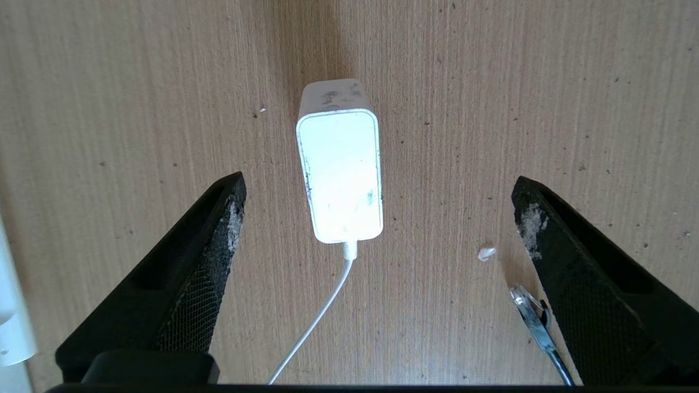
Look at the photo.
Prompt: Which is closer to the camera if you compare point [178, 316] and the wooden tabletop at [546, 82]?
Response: Point [178, 316]

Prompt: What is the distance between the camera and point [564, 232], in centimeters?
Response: Around 8.9 cm

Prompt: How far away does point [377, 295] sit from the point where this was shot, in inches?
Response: Around 8.4 in

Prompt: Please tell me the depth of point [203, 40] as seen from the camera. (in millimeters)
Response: Around 179 mm

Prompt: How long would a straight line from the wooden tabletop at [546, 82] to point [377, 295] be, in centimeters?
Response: Around 15.3 cm

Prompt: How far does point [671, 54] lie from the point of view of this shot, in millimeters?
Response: Around 190 mm

